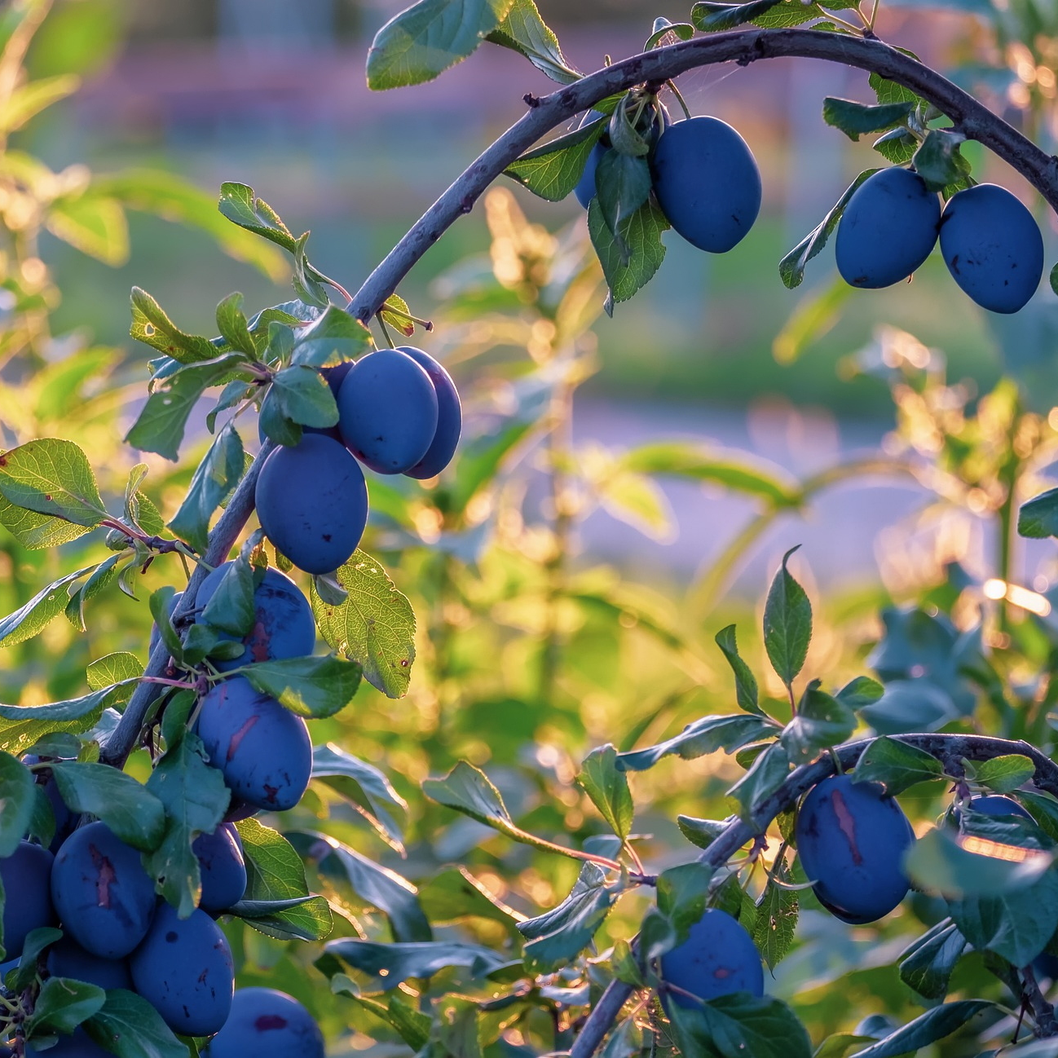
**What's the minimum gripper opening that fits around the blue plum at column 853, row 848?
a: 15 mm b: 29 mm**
b

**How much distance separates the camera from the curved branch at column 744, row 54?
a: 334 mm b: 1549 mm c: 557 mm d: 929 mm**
c

